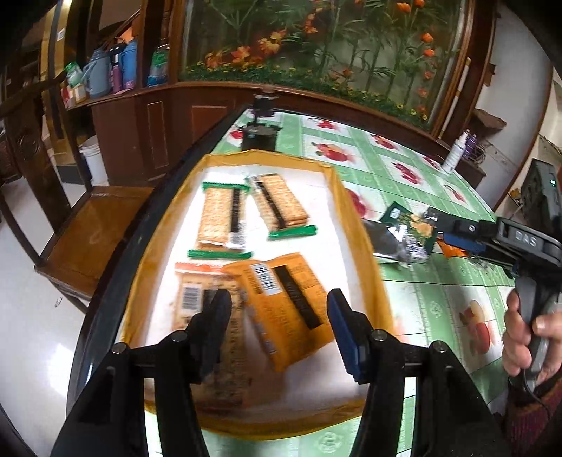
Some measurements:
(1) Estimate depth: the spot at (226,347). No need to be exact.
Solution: Depth: 14 centimeters.
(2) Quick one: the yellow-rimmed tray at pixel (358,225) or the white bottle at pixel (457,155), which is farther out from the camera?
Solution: The farther one is the white bottle.
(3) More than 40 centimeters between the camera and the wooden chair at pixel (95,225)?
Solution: Yes.
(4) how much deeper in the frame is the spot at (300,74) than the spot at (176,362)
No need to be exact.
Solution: 97 centimeters behind.
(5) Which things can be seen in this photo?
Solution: Tray, packets, patterned tablecloth, chair, white bottle, gripper, hand
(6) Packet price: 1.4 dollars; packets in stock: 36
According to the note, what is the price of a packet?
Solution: 1.4 dollars
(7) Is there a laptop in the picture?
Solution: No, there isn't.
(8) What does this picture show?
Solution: A gripper reaches over a yellow-rimmed tray of snack-like packets on a table with a green and white patterned cloth, while a person's hand holds a dark device on the right.
